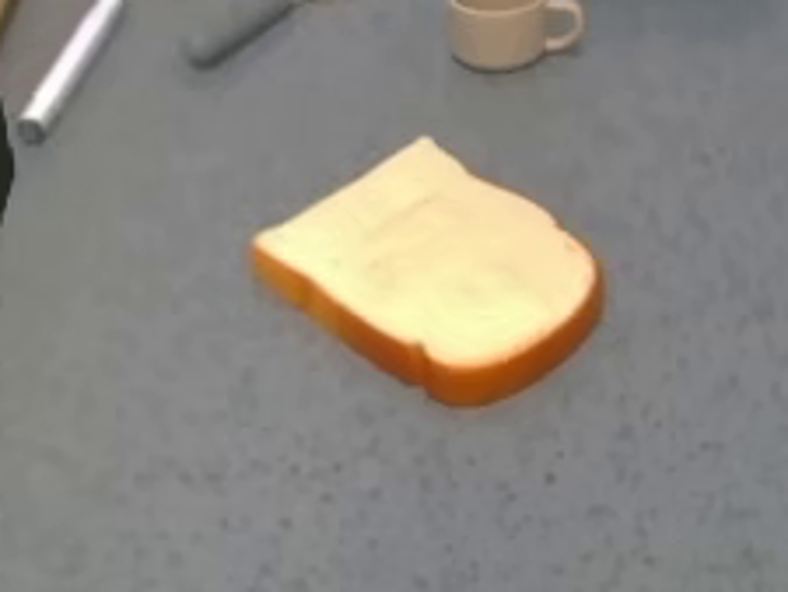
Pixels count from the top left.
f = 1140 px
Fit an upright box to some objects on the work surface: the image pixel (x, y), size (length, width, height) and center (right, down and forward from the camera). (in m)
bread slice: [457, 285]; [0.129, 0.103, 0.021]; [0.019, -0.006, 0.487] m

